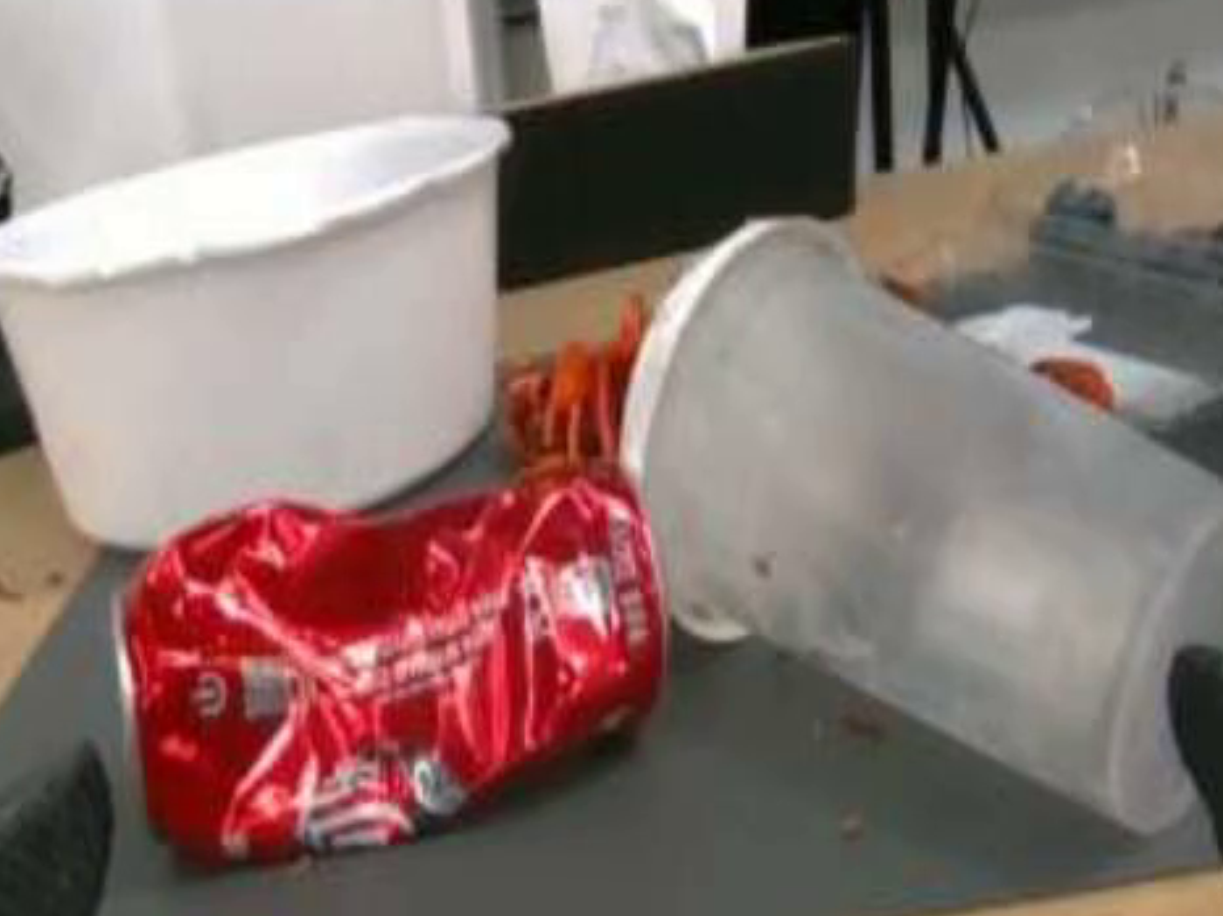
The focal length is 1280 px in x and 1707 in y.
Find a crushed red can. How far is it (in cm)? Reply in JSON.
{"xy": [337, 675], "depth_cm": 31.5}
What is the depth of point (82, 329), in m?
0.447
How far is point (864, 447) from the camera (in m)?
0.289
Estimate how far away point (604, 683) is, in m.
0.309
